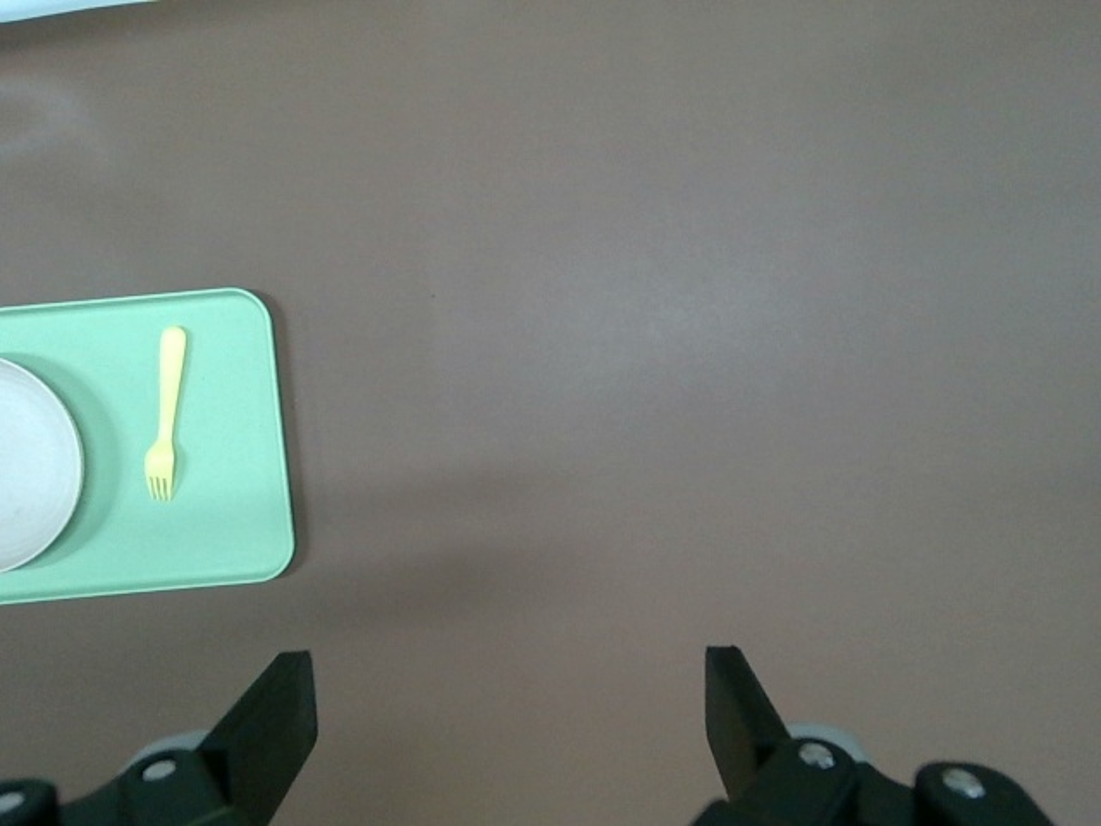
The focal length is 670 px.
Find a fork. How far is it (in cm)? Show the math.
Location: (174, 339)
Edges: (157, 499), (171, 327)
Apparent size = sqrt((171 - 157)**2 + (499 - 327)**2) = 173 px
True size ~ 15.6 cm
Distance = focal length * true size / apparent size = 670 * 15.6 / 173 = 60.4 cm
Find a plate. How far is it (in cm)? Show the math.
Location: (40, 439)
Edges: (41, 381), (41, 553)
Apparent size = 553 - 381 = 172 px
True size ~ 15.4 cm
Distance = focal length * true size / apparent size = 670 * 15.4 / 172 = 60.0 cm
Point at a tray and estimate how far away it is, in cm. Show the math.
Location: (224, 532)
Edges: (123, 297), (149, 590)
Apparent size = sqrt((149 - 123)**2 + (590 - 297)**2) = 294 px
True size ~ 26.8 cm
Distance = focal length * true size / apparent size = 670 * 26.8 / 294 = 61.1 cm
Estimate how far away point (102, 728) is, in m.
0.617
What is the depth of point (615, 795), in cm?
62.1
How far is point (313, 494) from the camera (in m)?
0.606
